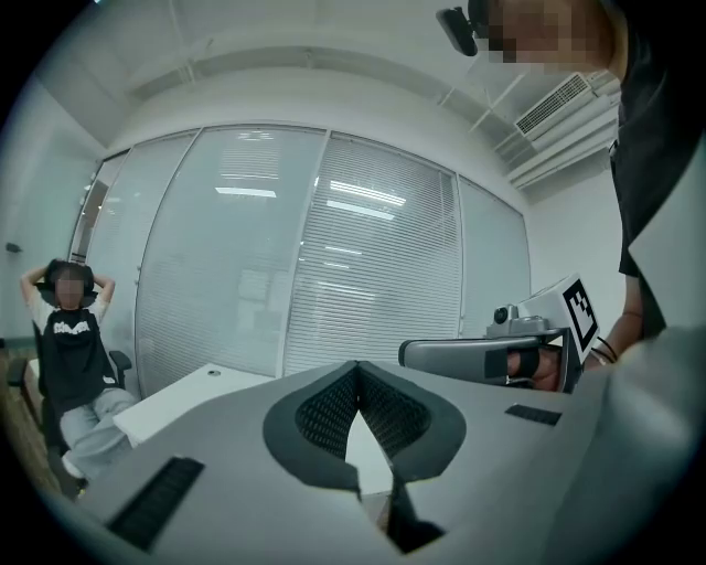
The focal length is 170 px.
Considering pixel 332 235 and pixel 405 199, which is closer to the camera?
pixel 332 235

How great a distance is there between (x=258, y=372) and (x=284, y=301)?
0.400m

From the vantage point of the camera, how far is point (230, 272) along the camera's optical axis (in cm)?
75.7

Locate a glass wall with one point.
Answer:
(364, 276)

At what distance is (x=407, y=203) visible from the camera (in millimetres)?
1006

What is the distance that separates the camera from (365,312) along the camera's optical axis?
0.872m

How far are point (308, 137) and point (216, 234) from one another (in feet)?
2.910

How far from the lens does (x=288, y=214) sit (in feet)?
2.787

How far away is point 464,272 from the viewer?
3.351 feet

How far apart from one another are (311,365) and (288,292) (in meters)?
0.391

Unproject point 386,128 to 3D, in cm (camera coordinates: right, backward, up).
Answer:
(26.6, -105.6, 124.6)

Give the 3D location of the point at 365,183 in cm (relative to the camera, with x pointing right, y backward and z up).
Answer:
(7.5, -96.4, 62.2)

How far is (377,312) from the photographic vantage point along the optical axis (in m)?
0.885

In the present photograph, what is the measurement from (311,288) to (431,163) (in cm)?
130.7

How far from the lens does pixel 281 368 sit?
74.2 centimetres

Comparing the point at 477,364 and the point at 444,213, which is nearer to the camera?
the point at 477,364

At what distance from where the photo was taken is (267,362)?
0.749 metres

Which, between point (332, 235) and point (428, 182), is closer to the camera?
point (332, 235)
